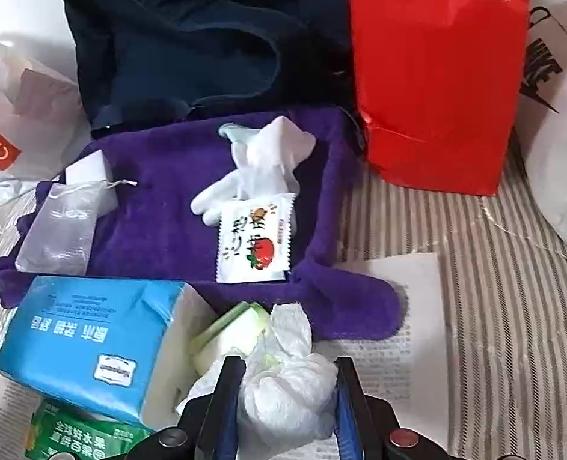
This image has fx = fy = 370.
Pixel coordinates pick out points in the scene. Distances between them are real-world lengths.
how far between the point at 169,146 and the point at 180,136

0.019 meters or so.

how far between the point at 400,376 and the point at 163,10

0.385 meters or so.

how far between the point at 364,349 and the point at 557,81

0.258 meters or so.

